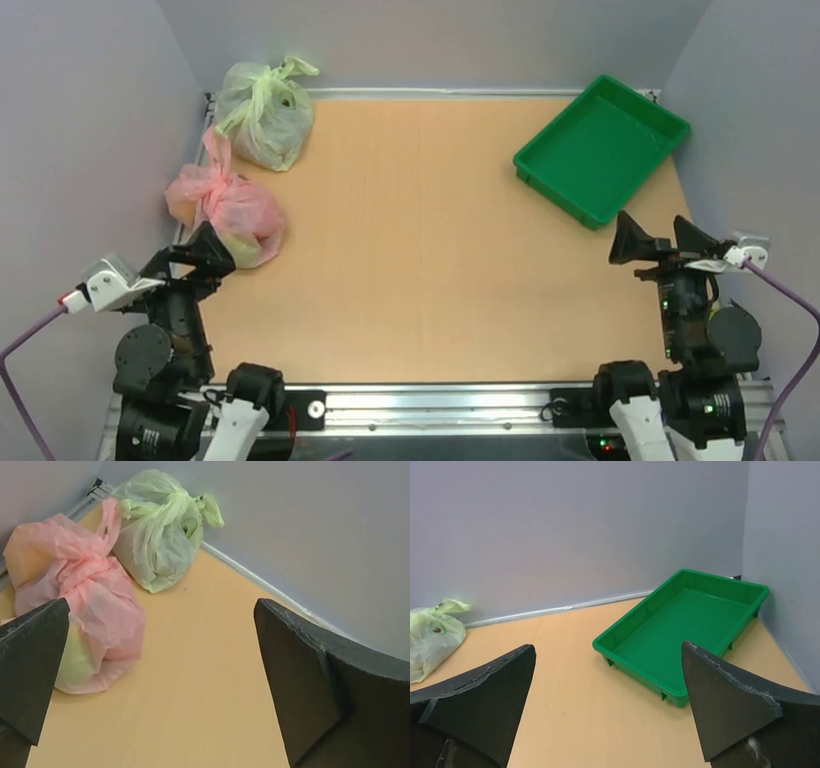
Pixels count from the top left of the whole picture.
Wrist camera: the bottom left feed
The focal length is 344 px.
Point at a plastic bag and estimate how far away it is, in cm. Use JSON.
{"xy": [103, 607], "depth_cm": 42.1}
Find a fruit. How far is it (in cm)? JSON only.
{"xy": [79, 662], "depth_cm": 41.3}
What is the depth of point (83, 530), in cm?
49.8
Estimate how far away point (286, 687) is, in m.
0.112
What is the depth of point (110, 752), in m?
0.424
